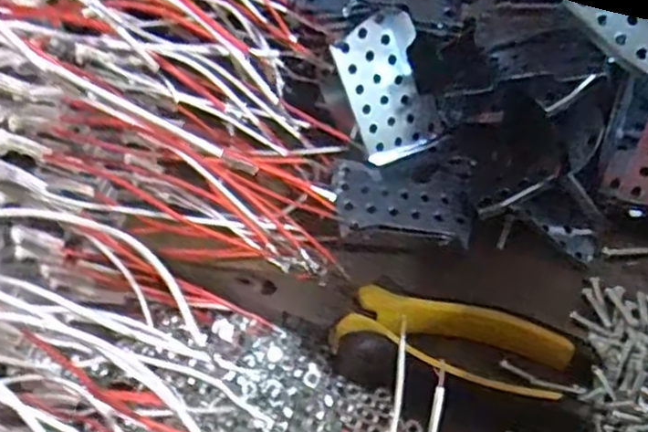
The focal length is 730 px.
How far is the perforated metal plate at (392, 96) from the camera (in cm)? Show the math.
Opposite edges: (365, 19), (412, 153)
Physical span ≈ 6.6 cm
Span in the image = sqrt((412 - 365)^2 + (153 - 19)^2) = 142 px
Distance from the camera = focal length * physical span / span in the image = 730 * 6.6 / 142 = 33.9 cm
